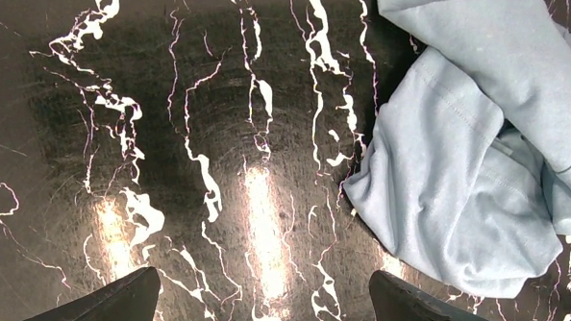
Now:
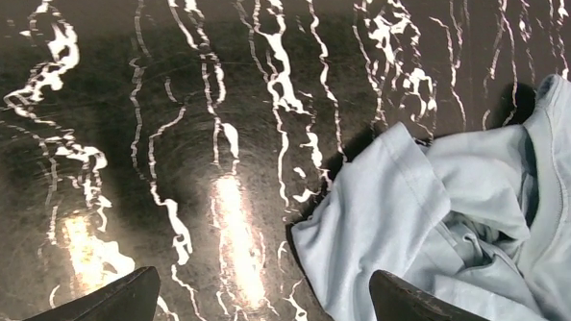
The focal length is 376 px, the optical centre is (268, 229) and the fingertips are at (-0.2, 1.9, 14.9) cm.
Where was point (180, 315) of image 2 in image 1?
[207, 273]
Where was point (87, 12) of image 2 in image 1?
out of view
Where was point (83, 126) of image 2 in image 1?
[121, 76]
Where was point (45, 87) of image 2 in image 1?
[87, 36]
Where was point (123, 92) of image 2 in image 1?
[161, 44]
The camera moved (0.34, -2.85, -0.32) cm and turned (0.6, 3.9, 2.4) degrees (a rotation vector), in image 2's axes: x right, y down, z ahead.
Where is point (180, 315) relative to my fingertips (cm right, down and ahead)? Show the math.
In image 1: (207, 273)
Lens distortion: small
Without the rotation = (207, 273) rotated by (-0.6, -3.9, -2.4) degrees = (182, 281)
Shift in y = 281 - 315 = -34 px
Pixels from centre = 281 - 229 = 52 px
Depth = (focal length * move down - pixels from centre * move ahead) / shift = (376 * (-2.85) - 52 * (-0.32)) / (-34) = (-1071.6 - (-16.64)) / (-34) = -1054.96 / (-34) = 31.0 cm
Right of the camera = (x - centre x) * depth / focal length = (180 - 268) * 31.0 / 376 = -7.3 cm
Down from the camera = (y - centre y) * depth / focal length = (315 - 229) * 31.0 / 376 = 7.1 cm
From the fingertips = (right, down, depth) - fingertips = (-7.3, 7.1, 31.0) - (-0.2, 1.9, 14.9) = (-7.1, 5.2, 16.1) cm
Between the fingers? no
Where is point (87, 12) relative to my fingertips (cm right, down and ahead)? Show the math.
In image 1: out of view, so can't triangulate
Estimated depth ≈ 24.6 cm
Right of the camera ≈ -12.0 cm
Down from the camera ≈ -14.4 cm
From the fingertips = (right, down, depth) - fingertips = (-12.0, -14.4, 24.6) - (-0.2, 1.9, 14.9) = (-11.8, -16.3, 9.7) cm
Between the fingers? no
